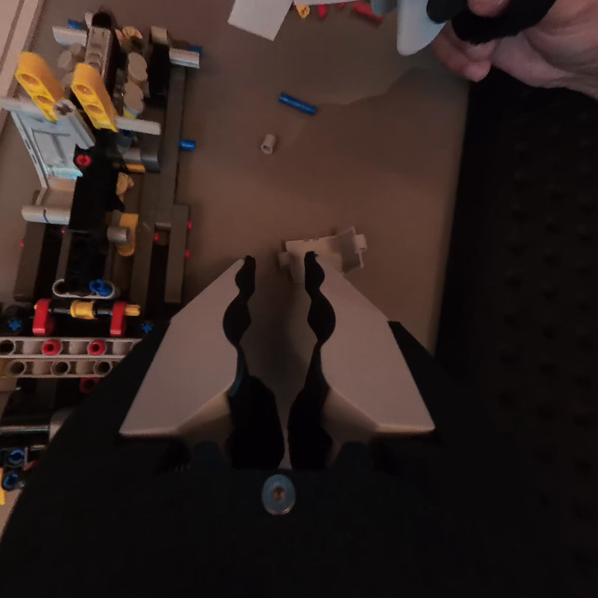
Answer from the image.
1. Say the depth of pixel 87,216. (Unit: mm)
109
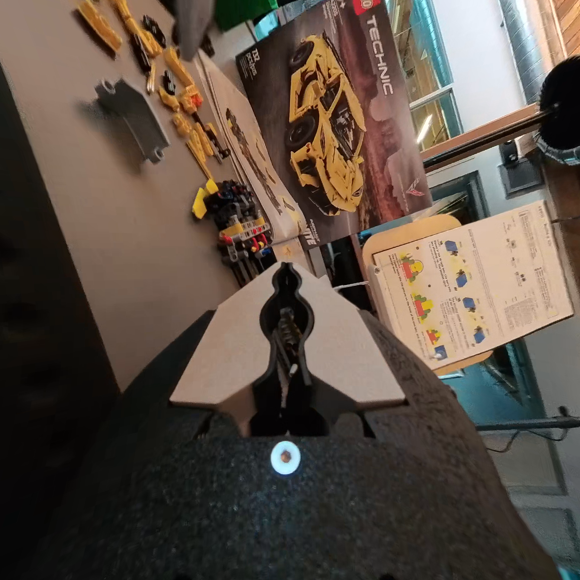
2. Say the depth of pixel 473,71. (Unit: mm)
2994
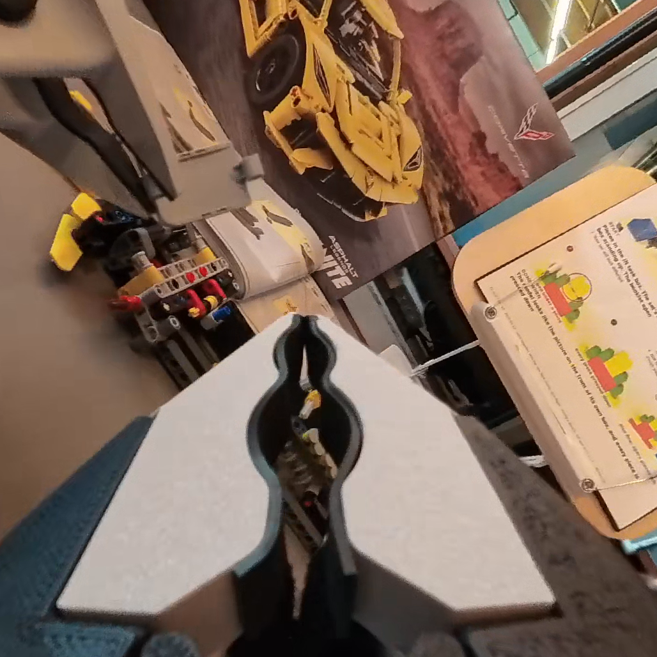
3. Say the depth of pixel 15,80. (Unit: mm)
153
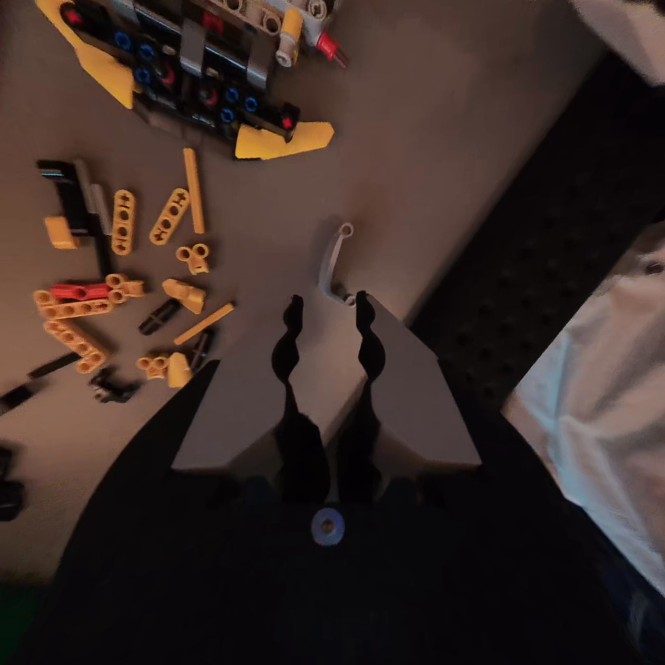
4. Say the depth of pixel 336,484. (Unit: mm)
211
